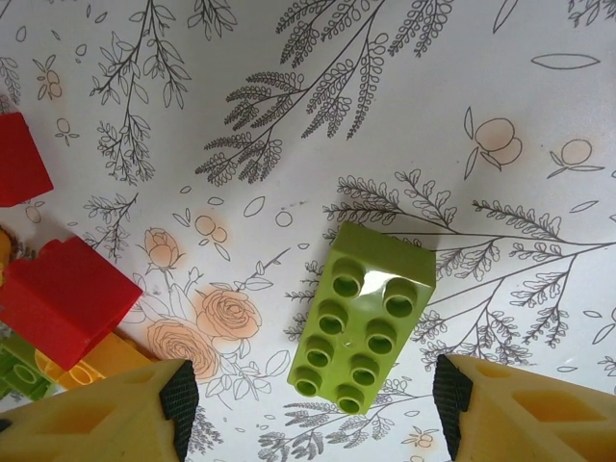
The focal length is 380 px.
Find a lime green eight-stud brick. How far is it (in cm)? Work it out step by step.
Position in the image: (363, 319)
Opposite edges: (313, 302), (408, 340)
Apparent size = √((408 − 313)² + (340 − 302)²) = 102 px
Actual size ≈ 3.0 cm
Distance = focal length × actual size / apparent size = 380 × 3.0 / 102 = 11.2 cm
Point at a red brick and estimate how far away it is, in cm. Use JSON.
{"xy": [63, 299], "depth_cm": 14.4}
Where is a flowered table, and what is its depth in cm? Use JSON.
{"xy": [481, 77], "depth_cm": 9.4}
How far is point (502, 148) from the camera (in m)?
0.101
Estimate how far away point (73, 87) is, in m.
0.129
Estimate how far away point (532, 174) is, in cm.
10.1
